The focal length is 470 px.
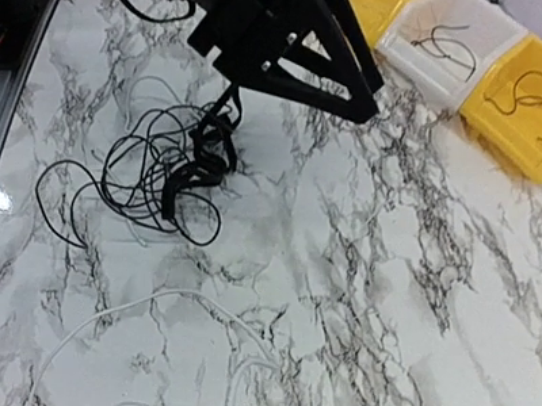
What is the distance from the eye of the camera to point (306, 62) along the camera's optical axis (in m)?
0.300

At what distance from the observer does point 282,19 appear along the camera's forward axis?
0.223m

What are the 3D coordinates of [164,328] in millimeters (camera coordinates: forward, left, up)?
(322, 76, -91)

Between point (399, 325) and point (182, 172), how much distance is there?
0.711 feet

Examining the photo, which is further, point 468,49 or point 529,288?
point 468,49

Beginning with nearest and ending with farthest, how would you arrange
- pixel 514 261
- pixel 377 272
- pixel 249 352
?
pixel 249 352 → pixel 377 272 → pixel 514 261

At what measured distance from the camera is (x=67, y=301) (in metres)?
0.319

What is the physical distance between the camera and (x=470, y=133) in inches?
19.61

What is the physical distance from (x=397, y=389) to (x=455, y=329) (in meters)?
0.076

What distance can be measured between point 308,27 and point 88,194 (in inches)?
9.56

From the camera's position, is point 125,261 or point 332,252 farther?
point 332,252

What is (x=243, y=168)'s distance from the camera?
0.414 m

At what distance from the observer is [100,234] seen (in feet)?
1.164

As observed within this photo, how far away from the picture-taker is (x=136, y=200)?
37.7 cm

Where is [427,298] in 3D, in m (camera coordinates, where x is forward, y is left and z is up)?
(0.372, -0.132, -0.079)

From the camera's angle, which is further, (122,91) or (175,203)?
(122,91)

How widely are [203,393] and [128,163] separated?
20.9 centimetres

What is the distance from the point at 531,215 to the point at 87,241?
43.4 centimetres

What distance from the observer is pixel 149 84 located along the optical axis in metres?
0.457

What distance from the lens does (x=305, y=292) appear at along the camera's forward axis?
0.358 meters

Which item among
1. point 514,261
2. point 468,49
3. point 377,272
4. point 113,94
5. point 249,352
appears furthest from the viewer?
point 468,49

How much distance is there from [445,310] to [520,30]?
1.260 ft

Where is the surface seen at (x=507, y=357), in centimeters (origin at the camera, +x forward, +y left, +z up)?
(35.2, -20.5, -13.1)
